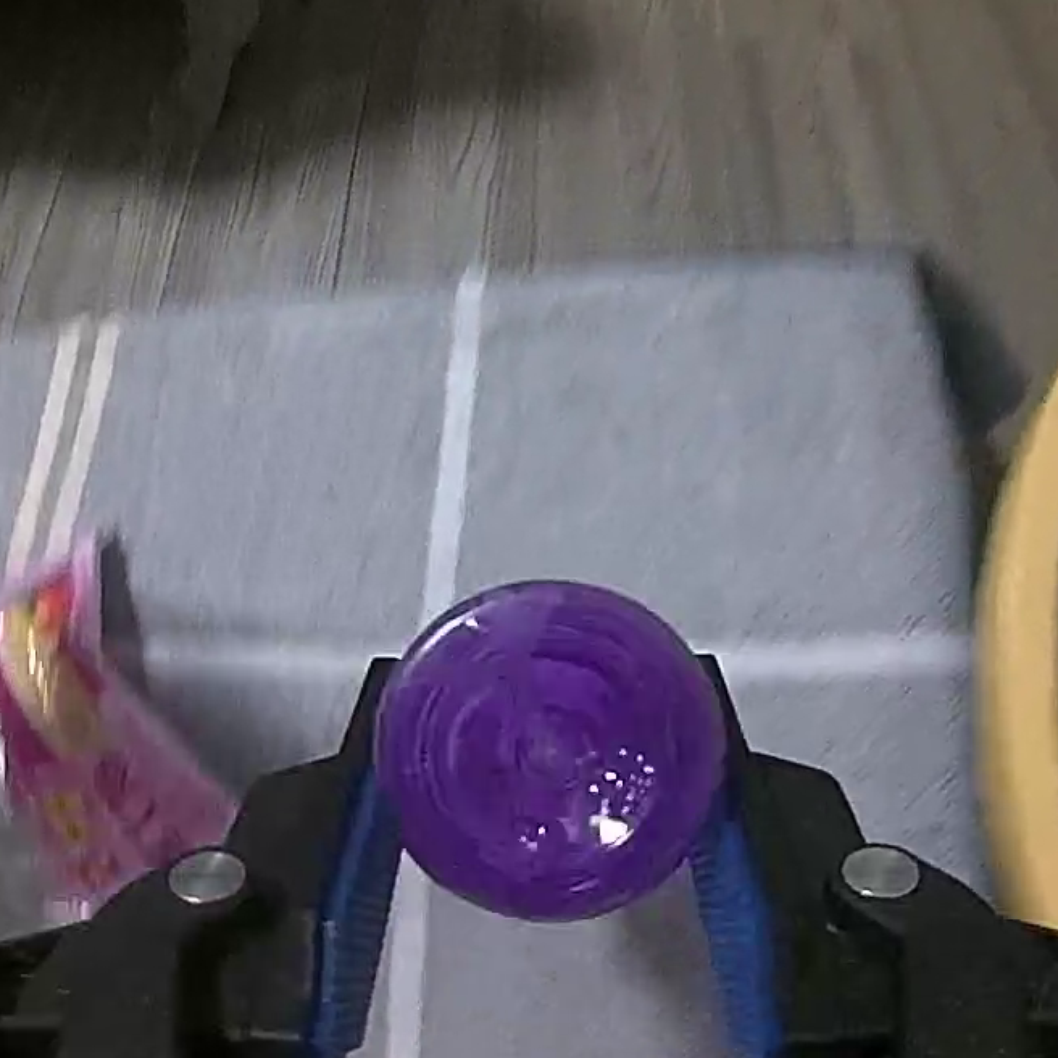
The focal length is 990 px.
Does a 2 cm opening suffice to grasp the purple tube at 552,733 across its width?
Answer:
No
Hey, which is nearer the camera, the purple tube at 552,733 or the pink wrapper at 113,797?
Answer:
purple tube
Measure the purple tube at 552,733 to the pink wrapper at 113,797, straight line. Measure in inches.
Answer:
6.6
